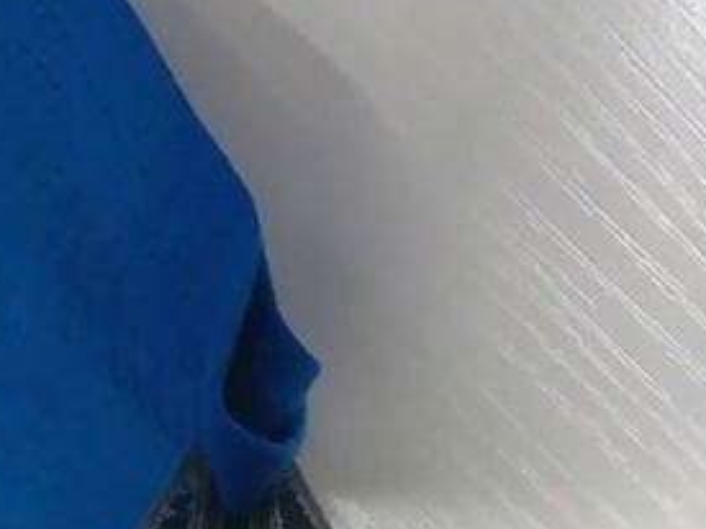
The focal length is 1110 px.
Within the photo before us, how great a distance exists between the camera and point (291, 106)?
13.8 cm

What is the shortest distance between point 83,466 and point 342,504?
0.037 meters

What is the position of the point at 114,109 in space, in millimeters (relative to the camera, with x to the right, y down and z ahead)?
(-31, -20, 141)

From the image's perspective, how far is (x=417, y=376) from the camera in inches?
5.71

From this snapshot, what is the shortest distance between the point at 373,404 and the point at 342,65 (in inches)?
1.74

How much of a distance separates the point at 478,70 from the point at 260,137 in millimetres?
28

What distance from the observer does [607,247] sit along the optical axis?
13.7 cm

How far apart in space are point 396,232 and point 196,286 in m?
0.027

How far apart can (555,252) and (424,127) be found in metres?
0.022

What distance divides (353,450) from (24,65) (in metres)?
0.066

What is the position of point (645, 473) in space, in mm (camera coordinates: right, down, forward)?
(37, 27, 143)

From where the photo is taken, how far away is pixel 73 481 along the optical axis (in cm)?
15.6

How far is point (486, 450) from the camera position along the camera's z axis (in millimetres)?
146

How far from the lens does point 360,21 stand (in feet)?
0.441

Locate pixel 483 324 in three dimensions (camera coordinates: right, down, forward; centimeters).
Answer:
(1.6, 0.8, 14.2)

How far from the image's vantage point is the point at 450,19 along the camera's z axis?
5.22 inches

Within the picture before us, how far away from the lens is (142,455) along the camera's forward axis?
0.154m

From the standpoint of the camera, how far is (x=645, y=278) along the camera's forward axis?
0.449ft
